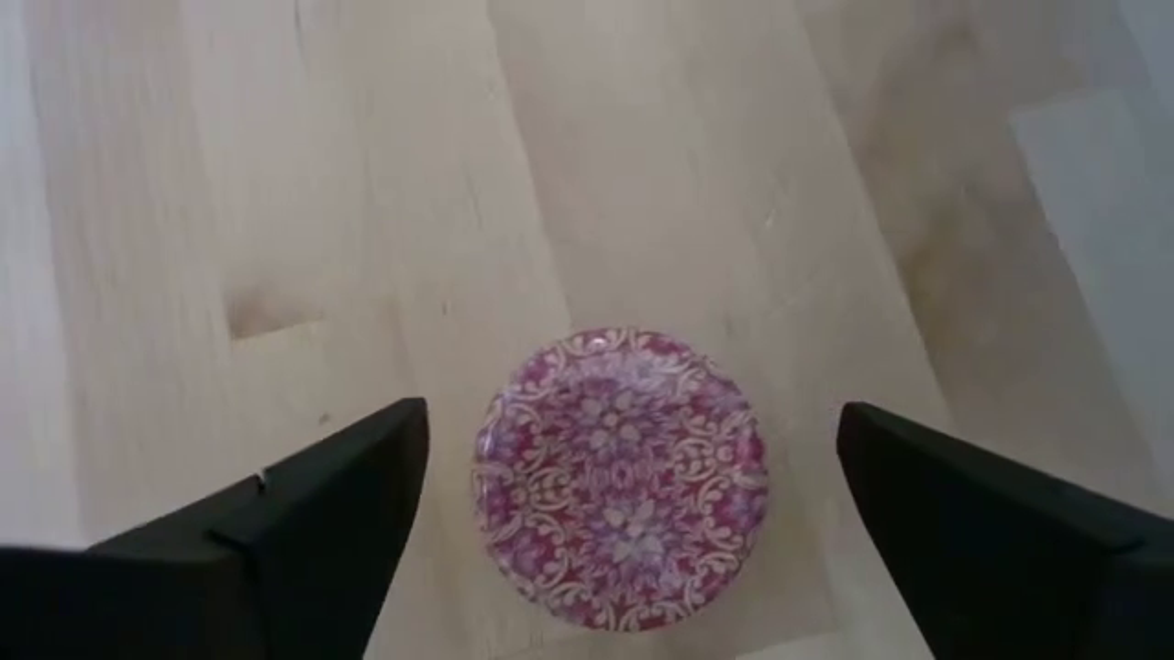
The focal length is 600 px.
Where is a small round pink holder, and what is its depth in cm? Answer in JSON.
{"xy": [622, 481], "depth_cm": 12.3}
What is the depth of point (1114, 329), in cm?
16.5
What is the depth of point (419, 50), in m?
0.184
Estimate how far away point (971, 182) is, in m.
0.174
